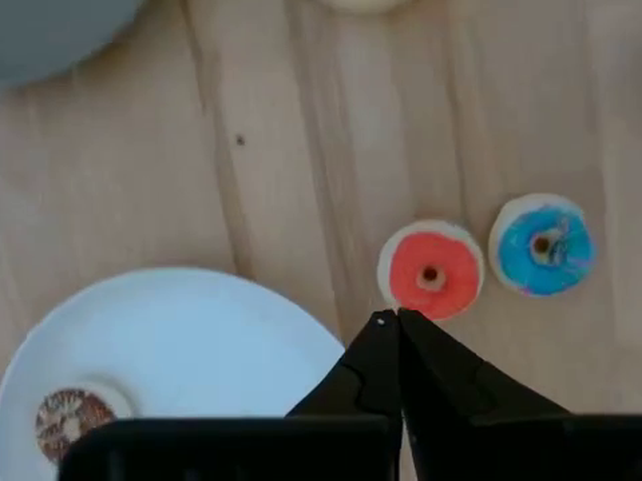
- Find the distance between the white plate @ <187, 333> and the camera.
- That's 22.5 centimetres.
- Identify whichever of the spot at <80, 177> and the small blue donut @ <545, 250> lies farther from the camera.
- The spot at <80, 177> is further.
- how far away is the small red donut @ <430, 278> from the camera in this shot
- The small red donut @ <430, 278> sits about 20.0 centimetres away.
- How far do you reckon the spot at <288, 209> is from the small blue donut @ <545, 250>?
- Roughly 12.5 centimetres.
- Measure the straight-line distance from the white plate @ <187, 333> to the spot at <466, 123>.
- roughly 17.4 centimetres
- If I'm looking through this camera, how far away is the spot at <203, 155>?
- It's roughly 21.9 centimetres from the lens.
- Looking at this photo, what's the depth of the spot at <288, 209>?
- Estimated at 21.8 centimetres.
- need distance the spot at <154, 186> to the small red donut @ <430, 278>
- 14.3 centimetres
